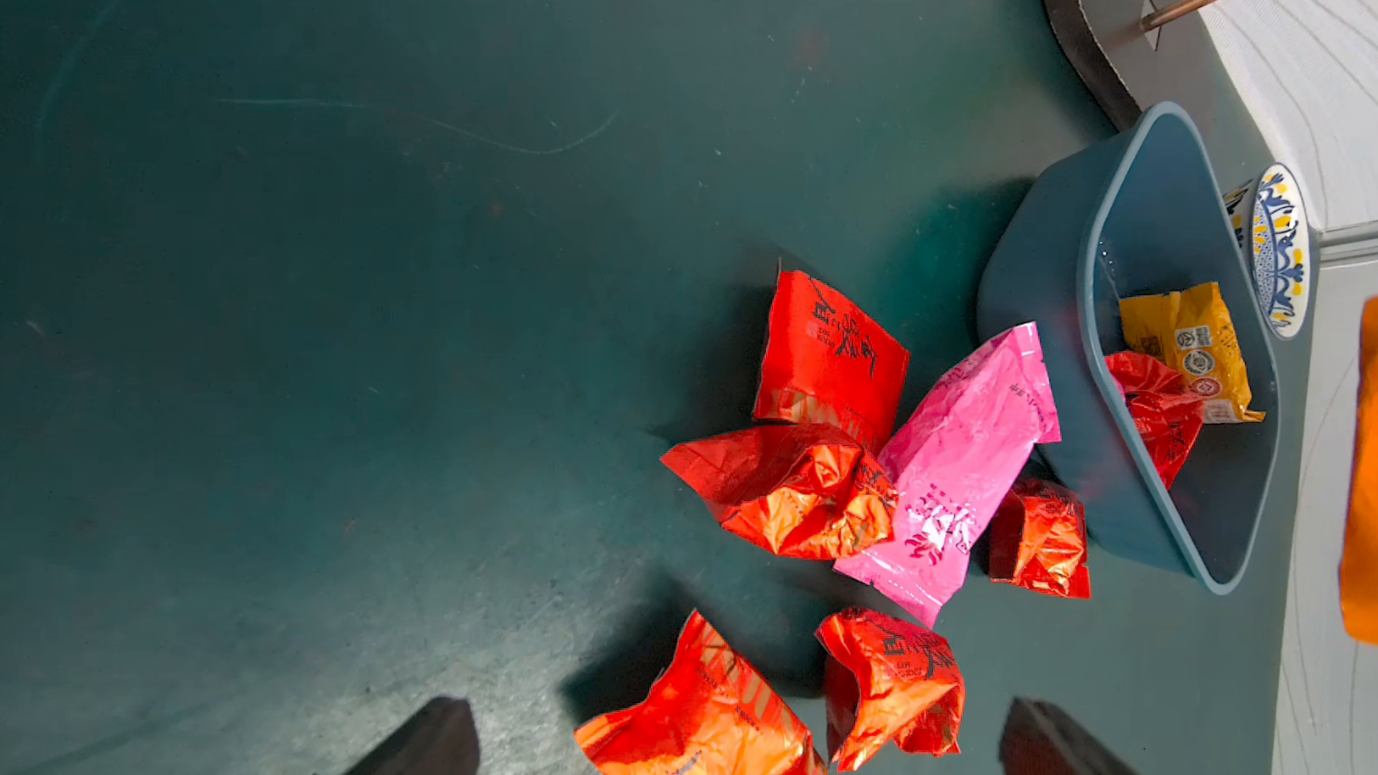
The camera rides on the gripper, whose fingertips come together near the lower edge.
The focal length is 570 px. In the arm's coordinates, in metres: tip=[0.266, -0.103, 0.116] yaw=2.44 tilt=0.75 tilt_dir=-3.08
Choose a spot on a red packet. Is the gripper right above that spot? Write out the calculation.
Red packet: pixel (708, 759)
Where the gripper would land: (559, 589)
Offset right in the picture: about 0.039 m
Offset up in the picture: about -0.049 m
Picture right, in the arm's axes = (cos(yaw), sin(yaw)) = (cos(2.44), sin(2.44)) = (-0.764, 0.645)
Picture up, in the arm's axes = (-sin(yaw), cos(yaw)) = (-0.645, -0.764)
Move = offset right * picture right + offset up * picture up = 0.039 * (-0.764, 0.645) + (-0.049) * (-0.645, -0.764) = (0.002, 0.063) m
Target = tip + move = (0.266, -0.103) + (0.002, 0.063) = (0.268, -0.040) m
Distance to move = sqrt(0.002^2 + 0.063^2) = 0.063 m
Lined up (within 0.02 m)? 0.063 >= 0.02, so no
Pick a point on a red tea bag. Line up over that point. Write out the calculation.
Red tea bag: pixel (894, 685)
Where the gripper would land: (559, 589)
Offset right in the picture: about 0.109 m
Offset up in the picture: about -0.040 m
Picture right, in the arm's axes = (cos(yaw), sin(yaw)) = (cos(2.44), sin(2.44)) = (-0.764, 0.645)
Picture up, in the arm's axes = (-sin(yaw), cos(yaw)) = (-0.645, -0.764)
Move = offset right * picture right + offset up * picture up = 0.109 * (-0.764, 0.645) + (-0.040) * (-0.645, -0.764) = (-0.057, 0.101) m
Target = tip + move = (0.266, -0.103) + (-0.057, 0.101) = (0.209, -0.002) m
Distance to move = sqrt((-0.057)^2 + 0.101^2) = 0.116 m
Lined up already (within 0.02 m)? 0.116 >= 0.02, so no
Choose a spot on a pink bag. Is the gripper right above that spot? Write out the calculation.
Pink bag: pixel (956, 455)
Where the gripper would land: (559, 589)
Offset right in the picture: about 0.146 m
Offset up in the picture: about 0.040 m
Picture right, in the arm's axes = (cos(yaw), sin(yaw)) = (cos(2.44), sin(2.44)) = (-0.764, 0.645)
Picture up, in the arm's axes = (-sin(yaw), cos(yaw)) = (-0.645, -0.764)
Move = offset right * picture right + offset up * picture up = 0.146 * (-0.764, 0.645) + 0.040 * (-0.645, -0.764) = (-0.137, 0.064) m
Target = tip + move = (0.266, -0.103) + (-0.137, 0.064) = (0.129, -0.039) m
Distance to move = sqrt((-0.137)^2 + 0.064^2) = 0.151 m
Lined up (within 0.02 m)? 0.151 >= 0.02, so no
